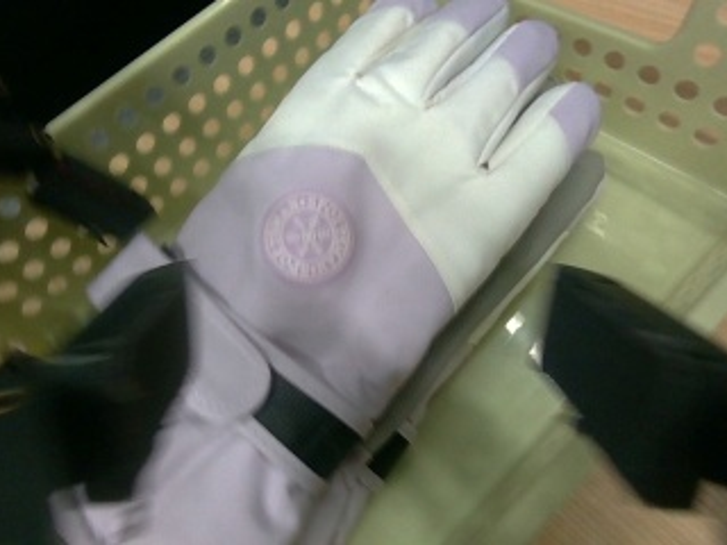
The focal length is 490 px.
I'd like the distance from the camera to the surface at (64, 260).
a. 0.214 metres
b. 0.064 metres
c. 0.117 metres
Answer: a.
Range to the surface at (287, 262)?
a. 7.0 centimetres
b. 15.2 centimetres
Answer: b.
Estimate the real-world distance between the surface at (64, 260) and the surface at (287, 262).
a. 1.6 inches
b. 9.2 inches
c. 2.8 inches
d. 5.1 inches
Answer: d.
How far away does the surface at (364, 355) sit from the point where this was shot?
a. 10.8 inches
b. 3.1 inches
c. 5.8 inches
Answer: c.
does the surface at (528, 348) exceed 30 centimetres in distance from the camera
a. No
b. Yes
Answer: a.
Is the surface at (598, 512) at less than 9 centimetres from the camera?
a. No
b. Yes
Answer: a.
